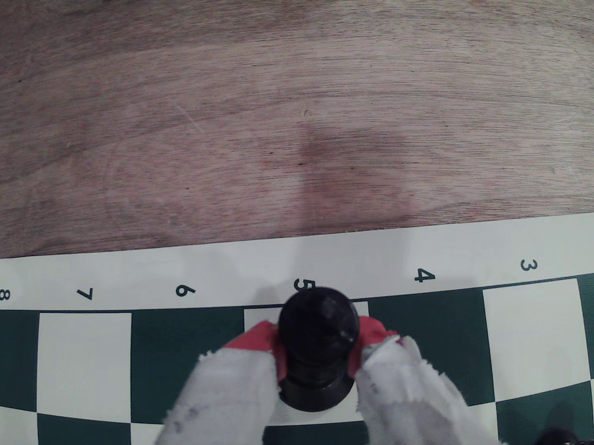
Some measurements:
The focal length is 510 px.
[request] What's the camera depth reading for the point at 377,312?
[reply] 15.1 centimetres
[request] Depth check: which is nearer the camera, the point at 96,357 or the point at 285,147?
[reply] the point at 96,357
[request] Quick one: depth of the point at 342,87?
[reply] 19.0 centimetres
[request] how far the point at 113,349 from the point at 377,312
[reply] 8.4 centimetres
